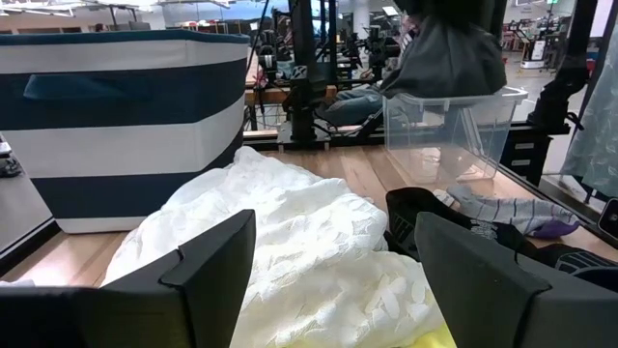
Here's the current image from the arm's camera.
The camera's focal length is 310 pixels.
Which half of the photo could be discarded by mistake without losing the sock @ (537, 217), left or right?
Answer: Left
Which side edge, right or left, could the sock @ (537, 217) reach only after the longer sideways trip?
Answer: Left
